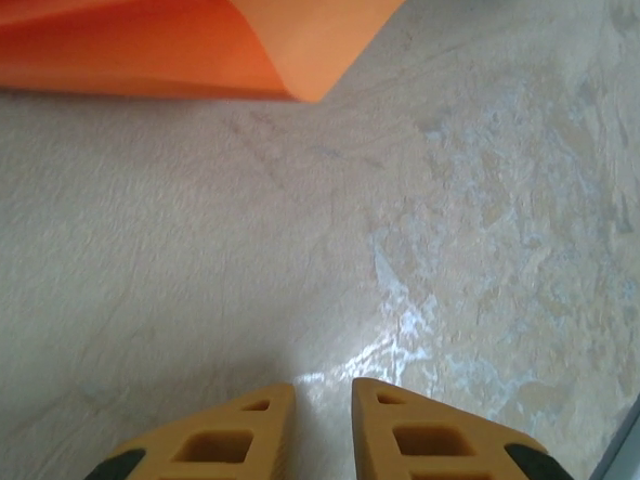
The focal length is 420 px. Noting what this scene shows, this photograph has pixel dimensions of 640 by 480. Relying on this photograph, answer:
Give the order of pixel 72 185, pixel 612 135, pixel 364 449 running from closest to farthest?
pixel 364 449 → pixel 72 185 → pixel 612 135

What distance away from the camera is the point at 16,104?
8.9 cm

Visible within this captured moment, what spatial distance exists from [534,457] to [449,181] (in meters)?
0.093

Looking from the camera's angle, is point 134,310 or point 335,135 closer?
point 134,310

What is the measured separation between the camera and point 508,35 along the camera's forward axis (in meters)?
0.161

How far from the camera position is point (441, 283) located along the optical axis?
0.129 metres

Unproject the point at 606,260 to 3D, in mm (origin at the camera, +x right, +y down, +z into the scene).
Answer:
(113, 8, 165)

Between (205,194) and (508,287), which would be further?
(508,287)

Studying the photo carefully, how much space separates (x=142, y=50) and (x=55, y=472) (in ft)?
0.274

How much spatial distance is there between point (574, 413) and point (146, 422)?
0.456 ft

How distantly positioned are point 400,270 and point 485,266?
0.111 feet

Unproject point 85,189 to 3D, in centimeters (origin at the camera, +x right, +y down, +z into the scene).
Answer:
(-5.2, -1.1, 9.2)

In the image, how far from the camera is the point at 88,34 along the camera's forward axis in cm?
7.8

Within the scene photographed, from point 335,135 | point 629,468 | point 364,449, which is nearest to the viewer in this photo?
point 364,449

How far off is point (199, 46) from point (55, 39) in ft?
0.088

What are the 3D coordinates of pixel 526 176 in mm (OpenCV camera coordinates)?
(75, -23, 153)

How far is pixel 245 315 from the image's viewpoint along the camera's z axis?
103 millimetres

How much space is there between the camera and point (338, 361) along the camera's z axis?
0.364ft

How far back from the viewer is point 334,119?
12.2cm

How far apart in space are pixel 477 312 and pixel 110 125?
116mm

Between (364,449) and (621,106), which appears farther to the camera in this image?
(621,106)

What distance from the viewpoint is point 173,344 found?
9.5 cm

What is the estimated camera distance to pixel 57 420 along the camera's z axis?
84mm
